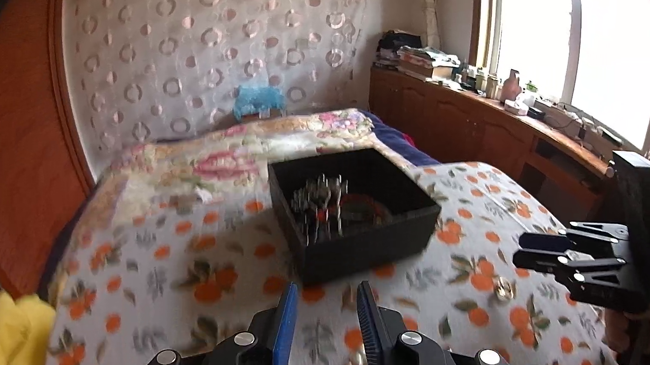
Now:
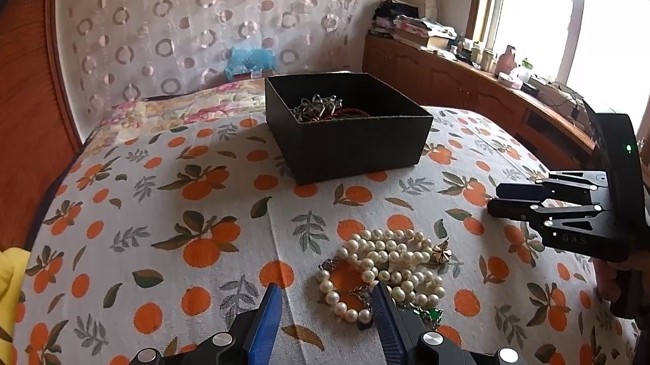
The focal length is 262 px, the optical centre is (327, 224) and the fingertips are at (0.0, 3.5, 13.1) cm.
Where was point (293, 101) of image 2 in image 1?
[298, 185]
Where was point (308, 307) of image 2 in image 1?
out of view
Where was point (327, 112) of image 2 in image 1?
[333, 199]
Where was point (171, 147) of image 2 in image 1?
[178, 234]
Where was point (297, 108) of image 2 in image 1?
[302, 191]
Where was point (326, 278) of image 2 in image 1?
out of view
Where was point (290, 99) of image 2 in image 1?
[295, 182]
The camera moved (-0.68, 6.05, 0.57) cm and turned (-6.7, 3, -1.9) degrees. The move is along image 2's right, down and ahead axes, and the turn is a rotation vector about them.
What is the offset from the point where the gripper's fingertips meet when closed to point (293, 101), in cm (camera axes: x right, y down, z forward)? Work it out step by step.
Match in image 1: (298, 185)
Lens distortion: too large to triangulate
Depth by eye ≈ 27.0 cm
Right of the camera ≈ -3.8 cm
Down from the camera ≈ -13.8 cm
From the fingertips = (right, down, depth) - fingertips = (-3.8, -13.8, 27.0) - (0.0, 3.5, 13.1) = (-3.8, -17.3, 13.9) cm
Between the fingers? no
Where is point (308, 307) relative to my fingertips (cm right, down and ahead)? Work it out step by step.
Match in image 1: out of view, so can't triangulate
Depth by eye ≈ 14.3 cm
Right of the camera ≈ -1.1 cm
Down from the camera ≈ 4.7 cm
From the fingertips = (right, down, depth) - fingertips = (-1.1, 4.7, 14.3) - (0.0, 3.5, 13.1) = (-1.1, 1.2, 1.2) cm
Between the fingers? maybe
